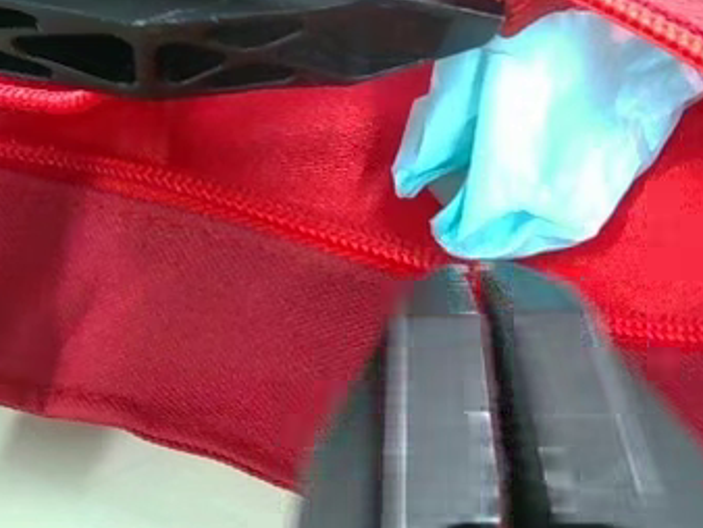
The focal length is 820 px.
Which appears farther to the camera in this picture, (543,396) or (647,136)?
(647,136)

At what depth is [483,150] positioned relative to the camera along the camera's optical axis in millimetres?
112

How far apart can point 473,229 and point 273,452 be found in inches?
1.69

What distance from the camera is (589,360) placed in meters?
0.07

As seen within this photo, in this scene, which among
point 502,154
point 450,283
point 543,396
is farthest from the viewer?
point 502,154

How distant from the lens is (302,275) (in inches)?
4.87

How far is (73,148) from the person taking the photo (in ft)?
0.44

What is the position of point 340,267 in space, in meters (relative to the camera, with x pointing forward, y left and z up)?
(0.123, 0.002, 0.000)

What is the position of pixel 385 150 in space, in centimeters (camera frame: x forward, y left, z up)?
(12.7, -0.5, 1.8)

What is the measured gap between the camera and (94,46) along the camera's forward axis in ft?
0.32

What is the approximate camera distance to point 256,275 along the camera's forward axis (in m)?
0.12

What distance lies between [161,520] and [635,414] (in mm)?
87

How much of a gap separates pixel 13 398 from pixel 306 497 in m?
0.09

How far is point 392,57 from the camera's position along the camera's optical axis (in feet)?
0.34

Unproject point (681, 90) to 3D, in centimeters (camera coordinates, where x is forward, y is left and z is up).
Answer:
(12.2, -5.1, 2.7)

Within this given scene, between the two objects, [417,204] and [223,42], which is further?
[417,204]

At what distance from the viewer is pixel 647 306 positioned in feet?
0.38

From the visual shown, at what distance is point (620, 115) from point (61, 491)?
0.343 ft

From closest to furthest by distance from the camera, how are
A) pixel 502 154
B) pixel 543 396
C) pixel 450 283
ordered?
pixel 543 396 < pixel 450 283 < pixel 502 154

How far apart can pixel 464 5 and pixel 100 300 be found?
72 millimetres

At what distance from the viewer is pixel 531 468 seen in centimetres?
6.2

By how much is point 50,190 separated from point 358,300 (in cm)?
5.5
